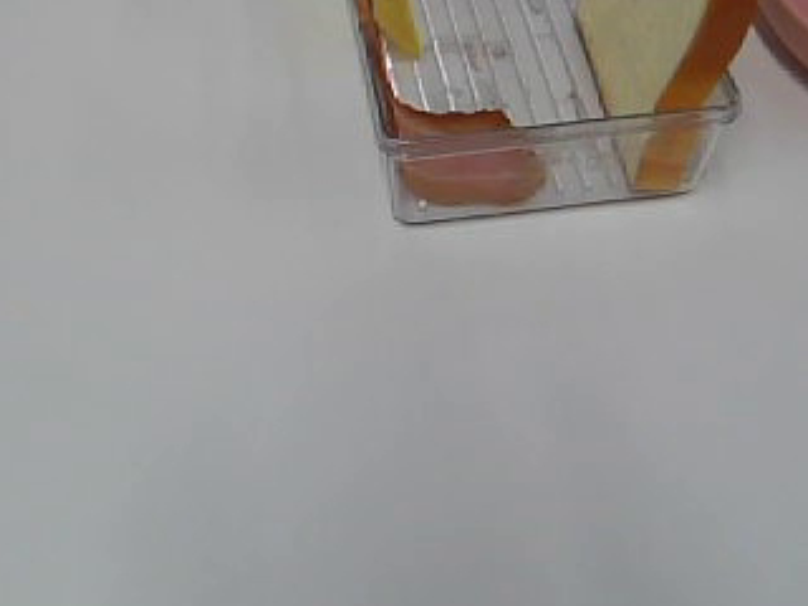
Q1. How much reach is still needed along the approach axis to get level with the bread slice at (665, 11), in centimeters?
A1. 35.5 cm.

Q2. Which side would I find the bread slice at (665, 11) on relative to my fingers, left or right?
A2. From what I can see, right.

